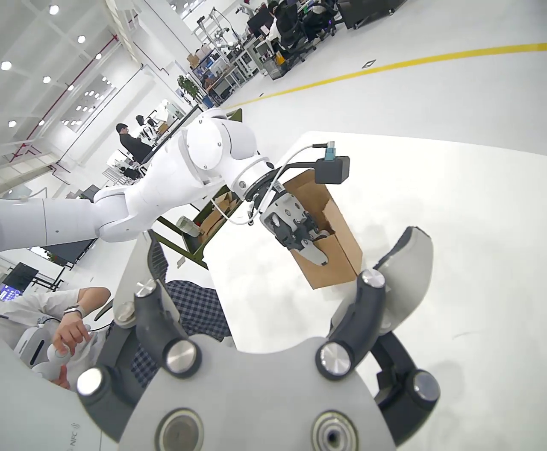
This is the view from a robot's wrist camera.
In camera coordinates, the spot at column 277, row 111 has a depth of 265.1 cm.
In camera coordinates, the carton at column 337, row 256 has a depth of 30.0 cm.
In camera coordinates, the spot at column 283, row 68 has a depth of 313.6 cm.
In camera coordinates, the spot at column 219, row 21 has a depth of 423.7 cm.
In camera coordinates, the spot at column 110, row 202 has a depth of 41.7 cm.
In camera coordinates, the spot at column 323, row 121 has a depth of 181.3 cm.
